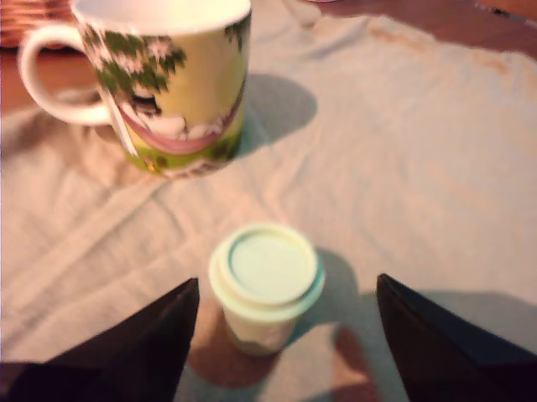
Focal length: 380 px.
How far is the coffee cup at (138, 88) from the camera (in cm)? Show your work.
True size ≈ 10.4 cm
Edge pixels: (26, 88), (244, 88)
Size in pixels = 244 − 26 = 218 px
Depth = focal length × true size / size in pixels = 380 × 10.4 / 218 = 18.1 cm
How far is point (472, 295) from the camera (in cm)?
16.3
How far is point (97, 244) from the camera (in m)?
0.166
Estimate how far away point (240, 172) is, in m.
0.210
